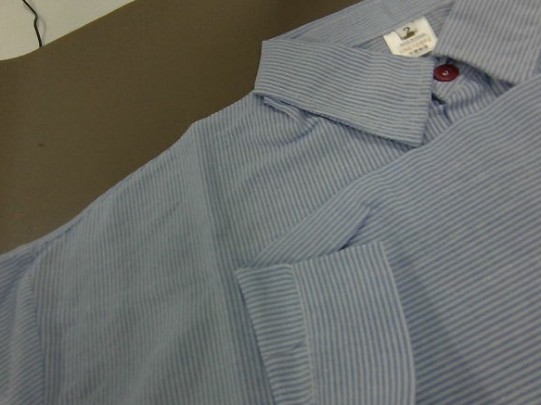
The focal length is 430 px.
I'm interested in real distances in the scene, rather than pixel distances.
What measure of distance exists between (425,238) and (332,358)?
68mm

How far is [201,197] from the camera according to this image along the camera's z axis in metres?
0.249

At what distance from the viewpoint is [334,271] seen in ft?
0.667

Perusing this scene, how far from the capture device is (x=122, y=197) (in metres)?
0.269

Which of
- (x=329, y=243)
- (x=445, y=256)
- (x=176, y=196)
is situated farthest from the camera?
(x=176, y=196)

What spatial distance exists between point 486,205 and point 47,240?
0.832 ft

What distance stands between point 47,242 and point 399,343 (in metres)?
0.219

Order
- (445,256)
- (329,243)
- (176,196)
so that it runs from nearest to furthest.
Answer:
1. (445,256)
2. (329,243)
3. (176,196)

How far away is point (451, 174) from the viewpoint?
205mm

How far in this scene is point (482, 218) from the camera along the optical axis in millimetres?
191

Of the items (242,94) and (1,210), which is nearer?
(242,94)

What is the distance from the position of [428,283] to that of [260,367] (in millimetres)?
85

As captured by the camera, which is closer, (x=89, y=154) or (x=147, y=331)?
(x=147, y=331)

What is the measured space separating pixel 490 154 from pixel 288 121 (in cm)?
10.8

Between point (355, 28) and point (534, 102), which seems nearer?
point (534, 102)

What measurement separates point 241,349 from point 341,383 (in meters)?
0.049

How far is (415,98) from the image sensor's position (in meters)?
0.227

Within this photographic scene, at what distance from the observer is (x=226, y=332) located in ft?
0.684

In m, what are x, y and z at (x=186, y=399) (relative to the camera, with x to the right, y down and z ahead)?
(-0.039, 0.092, 0.202)

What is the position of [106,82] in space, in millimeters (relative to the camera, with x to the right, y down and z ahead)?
(-126, -92, 331)

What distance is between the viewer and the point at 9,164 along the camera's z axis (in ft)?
1.073

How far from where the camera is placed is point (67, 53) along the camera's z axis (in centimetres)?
36.6

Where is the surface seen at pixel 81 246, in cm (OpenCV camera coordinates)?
(-11.5, 2.7, 26.4)
